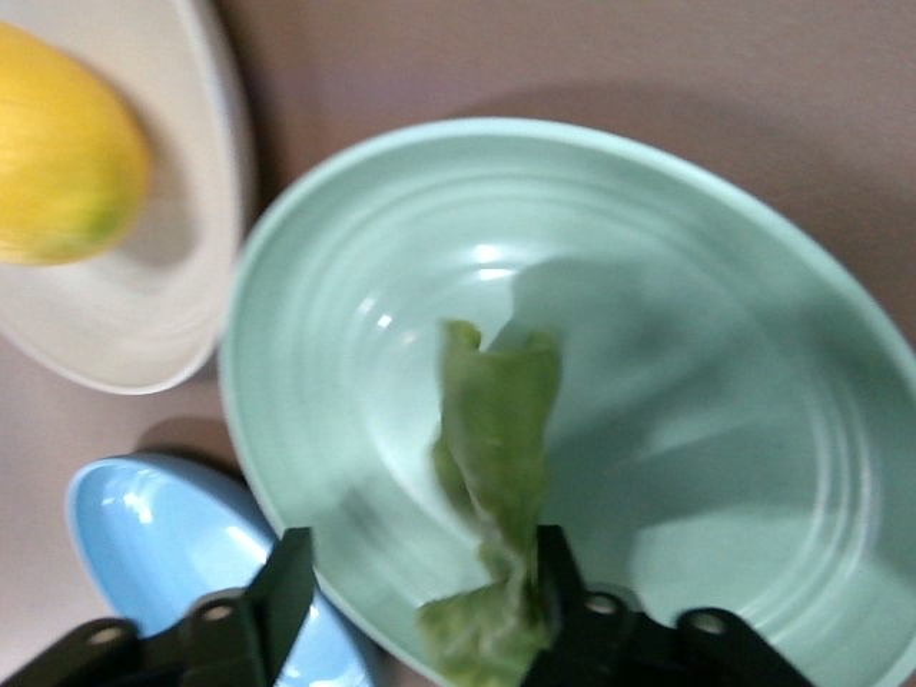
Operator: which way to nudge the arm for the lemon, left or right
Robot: Left
